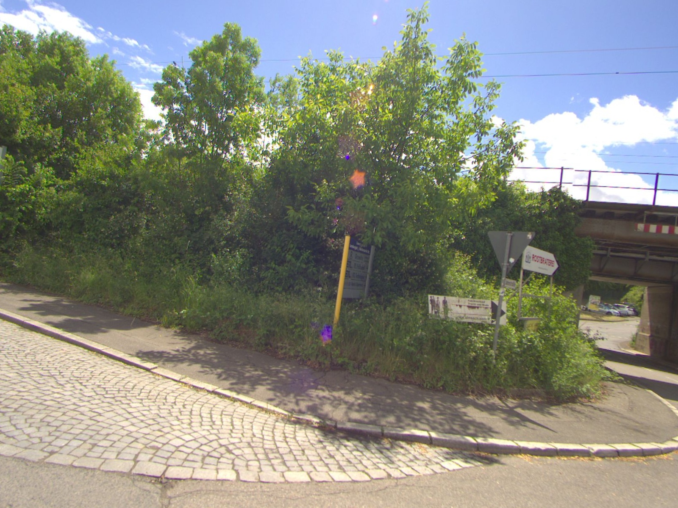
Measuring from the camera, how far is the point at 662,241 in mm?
15491

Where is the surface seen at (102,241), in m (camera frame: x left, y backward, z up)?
(6.20, -10.78, 0.31)

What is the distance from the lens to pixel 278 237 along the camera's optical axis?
8732 millimetres

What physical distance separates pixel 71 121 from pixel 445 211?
1280 cm

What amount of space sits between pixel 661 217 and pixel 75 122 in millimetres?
20951

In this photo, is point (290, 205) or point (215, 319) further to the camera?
point (290, 205)

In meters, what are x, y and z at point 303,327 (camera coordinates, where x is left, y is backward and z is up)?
(0.62, -7.29, -1.25)

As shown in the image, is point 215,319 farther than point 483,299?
No

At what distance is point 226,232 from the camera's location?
33.4 ft

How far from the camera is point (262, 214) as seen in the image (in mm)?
8905

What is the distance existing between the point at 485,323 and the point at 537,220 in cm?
780

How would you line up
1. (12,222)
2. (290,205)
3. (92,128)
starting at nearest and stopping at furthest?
(290,205) < (12,222) < (92,128)

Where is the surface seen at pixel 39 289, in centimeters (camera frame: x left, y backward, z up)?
(702, -957, -81)

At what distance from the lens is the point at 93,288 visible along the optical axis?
950 centimetres

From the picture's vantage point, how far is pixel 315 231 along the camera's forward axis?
8629mm

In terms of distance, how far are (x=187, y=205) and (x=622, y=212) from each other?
49.9 feet

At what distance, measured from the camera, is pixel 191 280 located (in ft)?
29.0

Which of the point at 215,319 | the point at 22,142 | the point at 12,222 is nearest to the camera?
the point at 215,319

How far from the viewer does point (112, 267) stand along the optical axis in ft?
34.0

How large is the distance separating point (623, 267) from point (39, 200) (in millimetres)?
27396

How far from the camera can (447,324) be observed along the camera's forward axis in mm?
7362

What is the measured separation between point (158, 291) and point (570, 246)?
13.6 metres
